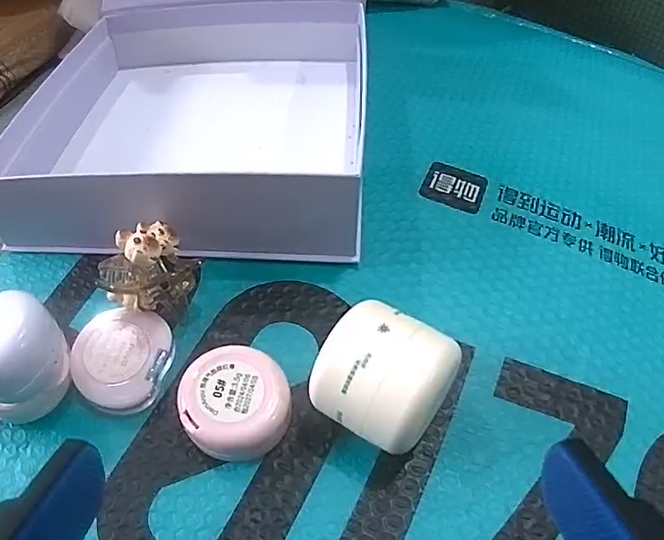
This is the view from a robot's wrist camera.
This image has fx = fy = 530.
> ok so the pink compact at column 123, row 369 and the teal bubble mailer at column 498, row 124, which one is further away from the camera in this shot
The teal bubble mailer is the farther one.
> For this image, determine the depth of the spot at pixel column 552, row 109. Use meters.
It's 0.382 m away.
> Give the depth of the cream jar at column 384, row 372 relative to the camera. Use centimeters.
I'd estimate 18.9 cm.
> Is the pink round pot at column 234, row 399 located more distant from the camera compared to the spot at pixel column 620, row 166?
nope
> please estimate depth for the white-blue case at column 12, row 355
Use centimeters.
Roughly 18.3 cm from the viewpoint.
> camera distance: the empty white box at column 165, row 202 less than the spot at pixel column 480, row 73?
yep
